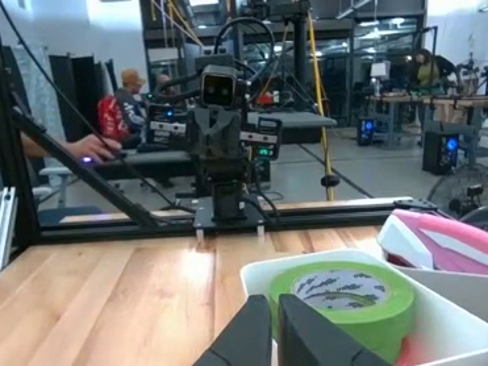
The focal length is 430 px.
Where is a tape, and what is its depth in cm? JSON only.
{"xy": [358, 294], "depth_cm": 35.6}
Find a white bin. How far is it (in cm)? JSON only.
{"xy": [457, 340], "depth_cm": 31.3}
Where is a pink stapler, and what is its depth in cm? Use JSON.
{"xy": [430, 242], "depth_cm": 41.4}
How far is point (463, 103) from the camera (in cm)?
394.3
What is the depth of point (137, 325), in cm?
47.8
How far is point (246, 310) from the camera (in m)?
0.095
